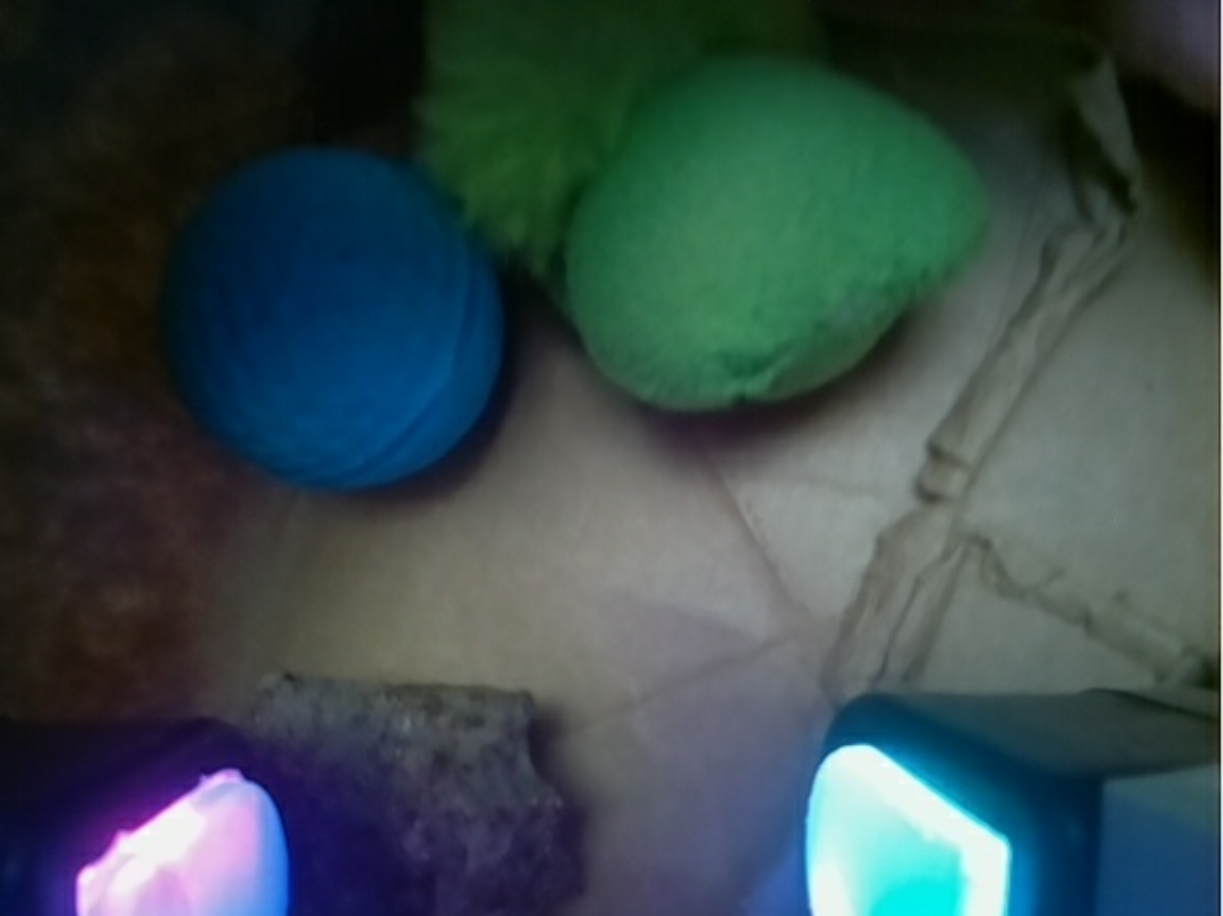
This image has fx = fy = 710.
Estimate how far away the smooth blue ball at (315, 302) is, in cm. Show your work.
Physical size ≈ 3.9 cm
Opposite edges: (209, 197), (455, 442)
Apparent size = √((455 − 209)² + (442 − 197)²) = 347 px
Distance = focal length × physical size / apparent size = 710 × 3.9 / 347 = 8.0 cm
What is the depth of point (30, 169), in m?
0.074
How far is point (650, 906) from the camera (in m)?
0.083
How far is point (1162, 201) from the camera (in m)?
0.070
